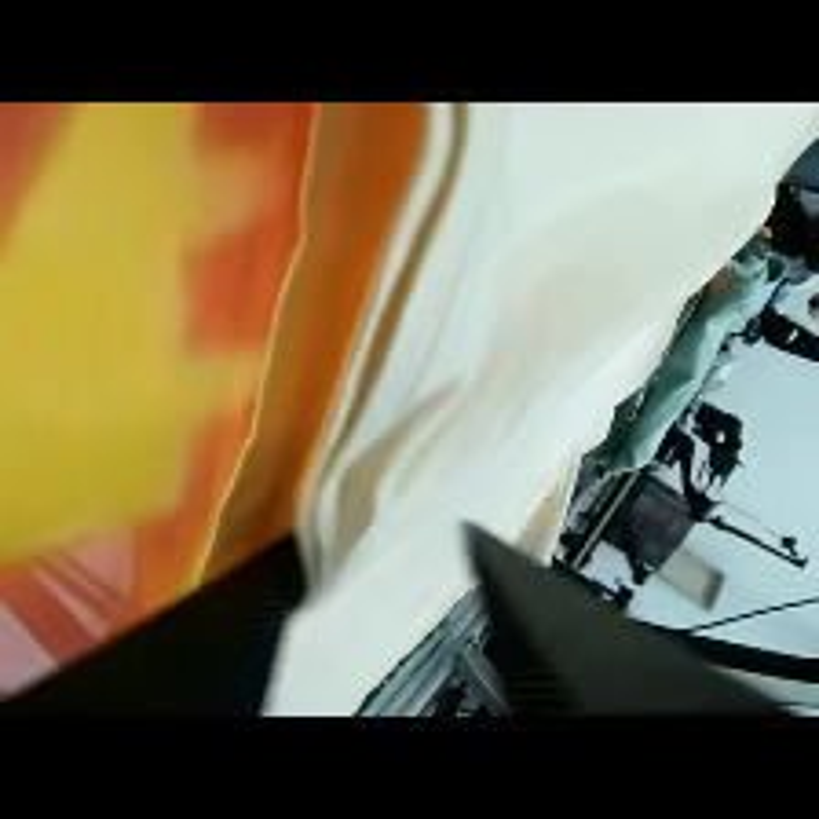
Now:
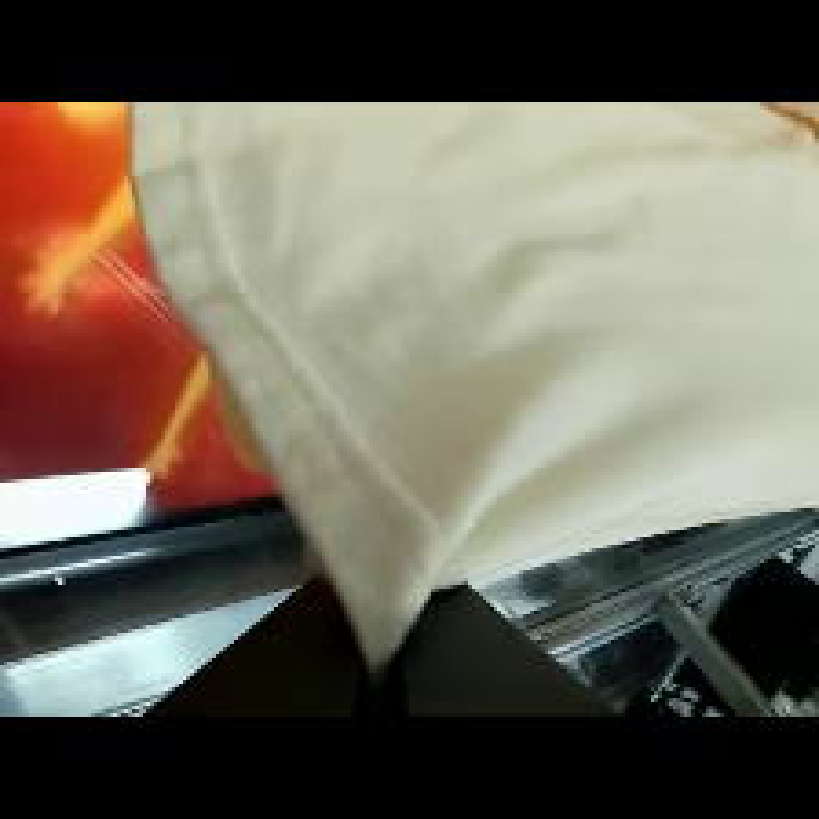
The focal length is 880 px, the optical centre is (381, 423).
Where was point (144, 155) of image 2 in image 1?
out of view
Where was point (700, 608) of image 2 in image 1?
[483, 635]
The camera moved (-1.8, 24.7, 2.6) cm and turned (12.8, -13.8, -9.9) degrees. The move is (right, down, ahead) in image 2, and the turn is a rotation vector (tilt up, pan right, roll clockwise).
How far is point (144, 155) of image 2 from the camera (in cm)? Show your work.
In image 1: out of view, so can't triangulate
Estimated depth ≈ 20.0 cm
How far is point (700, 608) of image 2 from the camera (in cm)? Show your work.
In image 1: (483, 635)
Lens distortion: small
With the camera's turn undone = (483, 635) rotated by (-12.8, 13.8, 9.9) degrees = (664, 916)
Parallax in y = 916 - 608 = 308 px
Pixels from centre = 916 - 423 = 493 px
Depth = (focal length × move down - pixels from centre × move ahead) / parallax = (880 × 24.7 - 493 × 2.6) / 308 = (21736 - 1281.8) / 308 = 20454.2 / 308 = 66.4 cm
